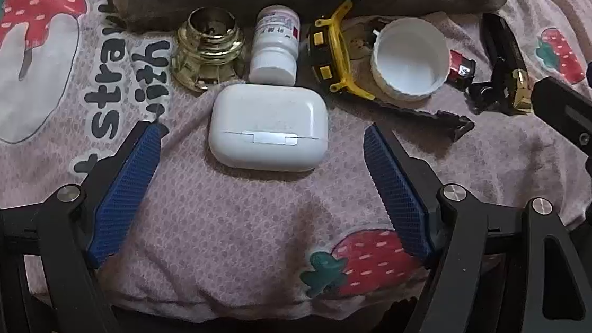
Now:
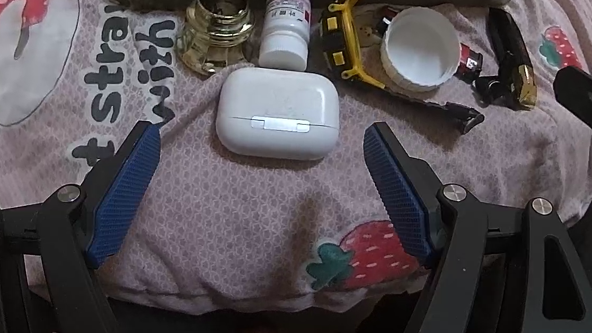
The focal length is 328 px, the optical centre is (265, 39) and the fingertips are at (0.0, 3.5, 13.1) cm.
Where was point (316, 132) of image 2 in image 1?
[305, 145]
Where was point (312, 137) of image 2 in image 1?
[301, 150]
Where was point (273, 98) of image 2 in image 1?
[262, 112]
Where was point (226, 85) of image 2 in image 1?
[217, 101]
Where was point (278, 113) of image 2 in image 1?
[267, 127]
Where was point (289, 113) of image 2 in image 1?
[278, 126]
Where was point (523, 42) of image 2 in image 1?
[517, 46]
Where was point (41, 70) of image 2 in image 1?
[44, 90]
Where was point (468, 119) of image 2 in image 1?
[458, 127]
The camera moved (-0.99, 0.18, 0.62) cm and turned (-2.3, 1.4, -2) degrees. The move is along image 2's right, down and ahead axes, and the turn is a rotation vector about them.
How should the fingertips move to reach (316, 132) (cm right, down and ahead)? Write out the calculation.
Same point in image 1: (305, 145)
Lens distortion: small
With the camera's turn undone = (305, 145) rotated by (2.3, -1.4, 2) degrees = (293, 132)
Parallax in x = 293 - 316 = -23 px
Pixels from centre = 293 - 265 = 28 px
Depth = (focal length * move right - pixels from centre * move ahead) / parallax = (328 * (-0.99) - 28 * 0.62) / (-23) = (-324.72 - 17.36) / (-23) = -342.08 / (-23) = 14.9 cm
Right of the camera ≈ 2.4 cm
Down from the camera ≈ 4.4 cm
From the fingertips = (right, down, depth) - fingertips = (2.4, 4.4, 14.9) - (0.0, 3.5, 13.1) = (2.4, 0.9, 1.8) cm
Between the fingers? no
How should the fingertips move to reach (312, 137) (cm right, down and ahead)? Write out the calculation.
Same point in image 1: (301, 150)
Lens distortion: small
With the camera's turn undone = (301, 150) rotated by (2.3, -1.4, 2) degrees = (289, 136)
Parallax in x = 289 - 312 = -23 px
Pixels from centre = 289 - 265 = 24 px
Depth = (focal length * move right - pixels from centre * move ahead) / parallax = (328 * (-0.99) - 24 * 0.62) / (-23) = (-324.72 - 14.88) / (-23) = -339.6 / (-23) = 14.8 cm
Right of the camera ≈ 2.2 cm
Down from the camera ≈ 4.6 cm
From the fingertips = (right, down, depth) - fingertips = (2.2, 4.6, 14.8) - (0.0, 3.5, 13.1) = (2.2, 1.1, 1.7) cm
Between the fingers? maybe
